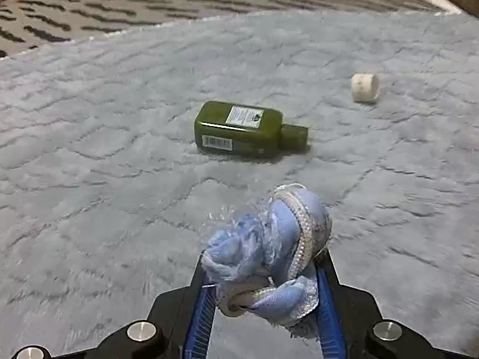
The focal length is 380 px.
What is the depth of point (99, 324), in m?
0.211
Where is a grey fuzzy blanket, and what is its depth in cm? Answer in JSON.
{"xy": [22, 201], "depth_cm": 29.4}
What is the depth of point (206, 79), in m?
0.493
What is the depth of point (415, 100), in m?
0.449
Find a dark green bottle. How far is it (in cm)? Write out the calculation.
Pixel: (248, 131)
Opposite edges: (194, 123), (307, 140)
Span in pixels = √((307 − 194)² + (140 − 123)²) = 114 px
True span ≈ 10.8 cm
Depth = focal length × true span / span in pixels = 380 × 10.8 / 114 = 36.0 cm
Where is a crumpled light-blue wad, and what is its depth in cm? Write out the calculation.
Pixel: (269, 247)
Opposite edges: (202, 257), (314, 264)
Span in pixels = √((314 − 202)² + (264 − 257)²) = 112 px
True span ≈ 3.0 cm
Depth = focal length × true span / span in pixels = 380 × 3.0 / 112 = 10.2 cm
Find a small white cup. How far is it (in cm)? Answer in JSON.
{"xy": [364, 87], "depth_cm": 42.3}
